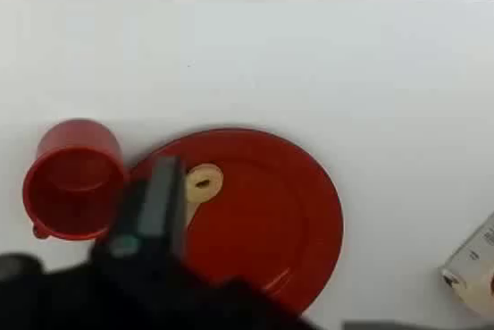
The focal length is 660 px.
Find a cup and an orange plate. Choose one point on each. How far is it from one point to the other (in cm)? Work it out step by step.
Cup: pixel (77, 178), depth ≈ 62.7 cm
Orange plate: pixel (263, 236), depth ≈ 68.6 cm
Difference in the image plane ≈ 19.2 cm
Depth difference = 68.6 - 62.7 = 5.9 cm
Straight-line distance = √(difference in the image plane² + depth difference²) = √(19.2² + 5.9²) = 20.1 cm
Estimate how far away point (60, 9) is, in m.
0.590
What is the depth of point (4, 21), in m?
0.584
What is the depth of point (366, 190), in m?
0.696
